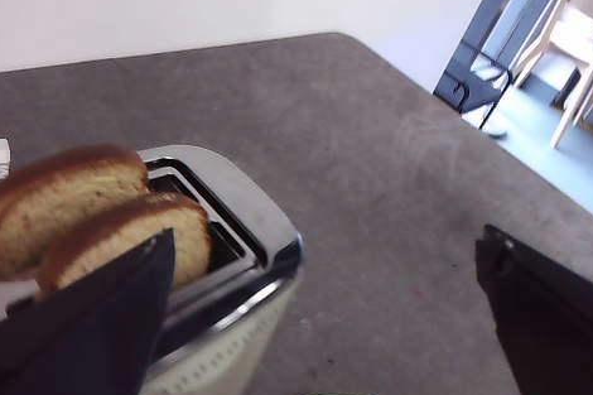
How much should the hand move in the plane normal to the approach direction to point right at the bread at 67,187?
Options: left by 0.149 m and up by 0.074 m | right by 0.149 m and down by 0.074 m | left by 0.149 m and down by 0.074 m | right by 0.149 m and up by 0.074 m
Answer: left by 0.149 m and down by 0.074 m
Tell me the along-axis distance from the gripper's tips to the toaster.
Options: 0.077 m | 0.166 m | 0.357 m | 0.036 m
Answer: 0.166 m
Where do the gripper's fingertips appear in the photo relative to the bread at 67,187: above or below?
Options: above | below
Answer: below
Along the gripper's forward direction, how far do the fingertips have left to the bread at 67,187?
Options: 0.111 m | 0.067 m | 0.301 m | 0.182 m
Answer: 0.182 m
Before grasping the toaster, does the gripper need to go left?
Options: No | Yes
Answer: Yes
